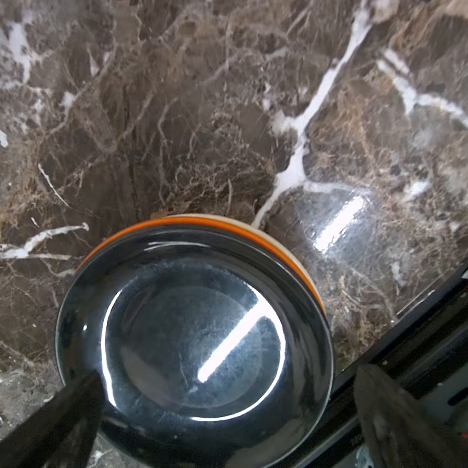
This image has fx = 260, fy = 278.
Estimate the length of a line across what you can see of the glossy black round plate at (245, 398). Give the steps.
Real size ≈ 14.5 cm
Edges: (55, 344), (331, 346)
Size in the image = √((331 − 55)² + (346 − 344)²) = 276 px
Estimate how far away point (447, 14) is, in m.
0.122
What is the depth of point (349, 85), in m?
0.133
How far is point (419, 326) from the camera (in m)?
0.168
